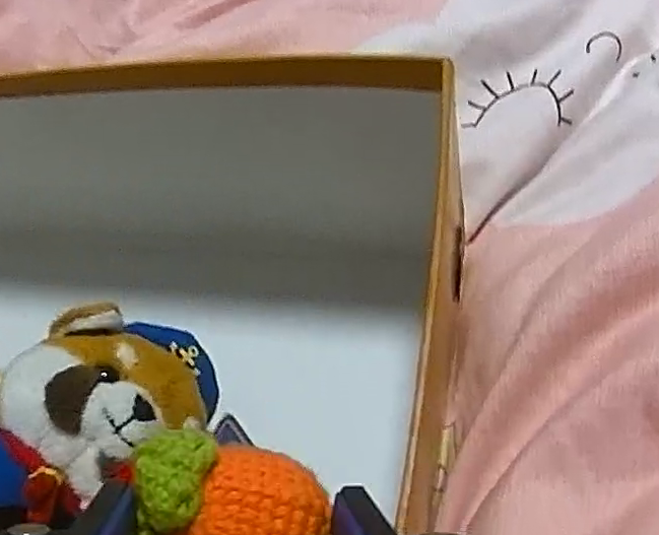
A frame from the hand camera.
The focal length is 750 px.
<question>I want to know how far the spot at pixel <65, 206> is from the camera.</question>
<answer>Approximately 0.338 metres</answer>
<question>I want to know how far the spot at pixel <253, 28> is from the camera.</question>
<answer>Approximately 0.382 metres</answer>
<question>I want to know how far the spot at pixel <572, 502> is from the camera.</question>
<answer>Approximately 0.209 metres</answer>
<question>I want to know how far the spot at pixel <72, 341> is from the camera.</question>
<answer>Approximately 0.226 metres</answer>
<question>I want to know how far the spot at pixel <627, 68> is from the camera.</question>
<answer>Approximately 0.337 metres</answer>
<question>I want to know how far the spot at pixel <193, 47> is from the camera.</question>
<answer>Approximately 0.388 metres</answer>
